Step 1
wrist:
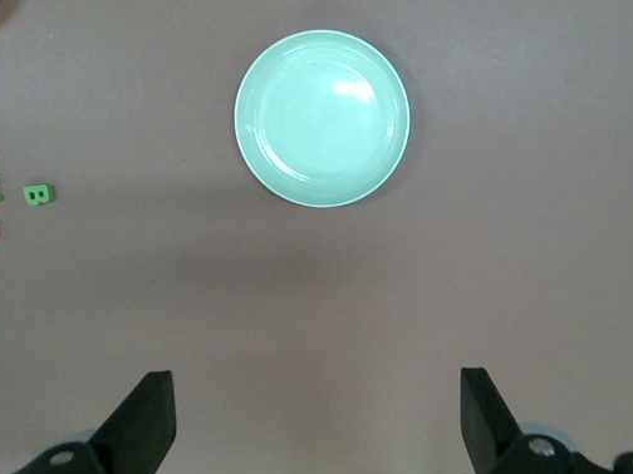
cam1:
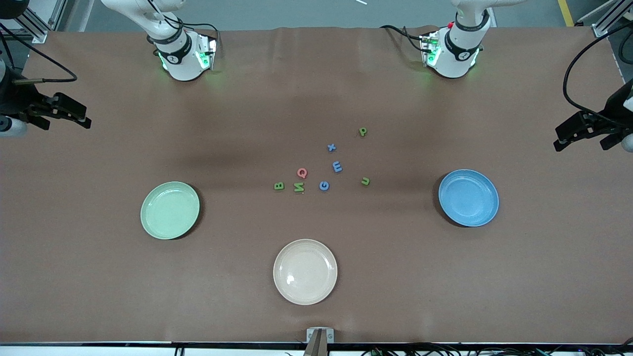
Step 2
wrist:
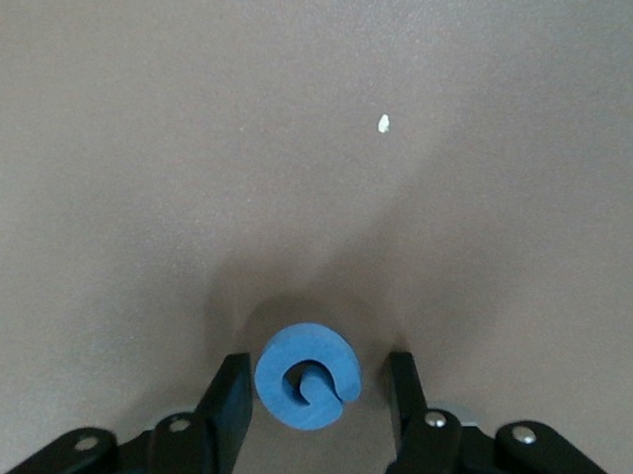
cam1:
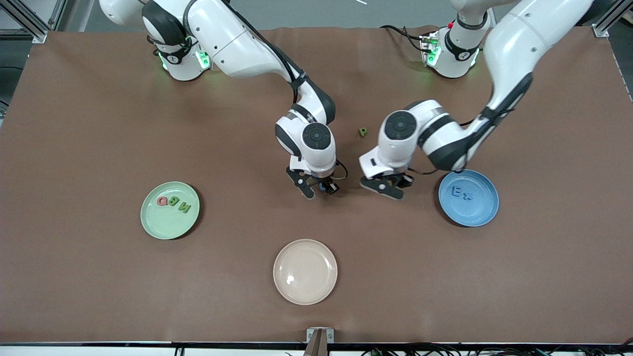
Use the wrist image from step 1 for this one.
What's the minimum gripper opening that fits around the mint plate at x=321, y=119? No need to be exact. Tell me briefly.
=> That'd be about 8 inches.
